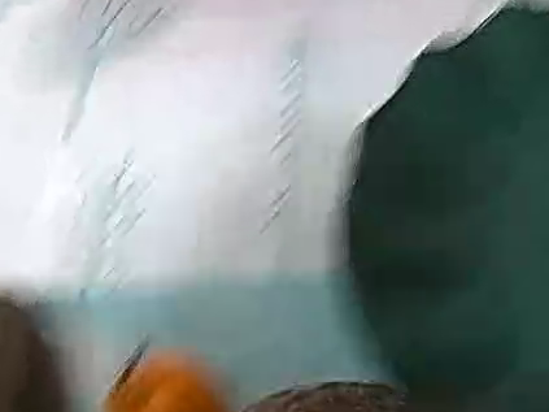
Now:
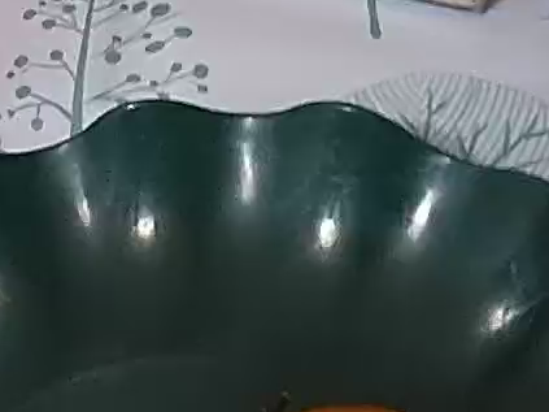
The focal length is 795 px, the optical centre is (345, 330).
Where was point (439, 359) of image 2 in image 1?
out of view
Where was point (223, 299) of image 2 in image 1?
out of view
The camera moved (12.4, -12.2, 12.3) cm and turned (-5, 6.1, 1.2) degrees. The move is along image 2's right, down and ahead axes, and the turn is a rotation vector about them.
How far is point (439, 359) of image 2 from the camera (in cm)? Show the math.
Same point in image 1: out of view, so can't triangulate
Depth ≈ 15.6 cm
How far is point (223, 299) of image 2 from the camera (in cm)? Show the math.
Same point in image 1: out of view, so can't triangulate
Depth ≈ 16.7 cm
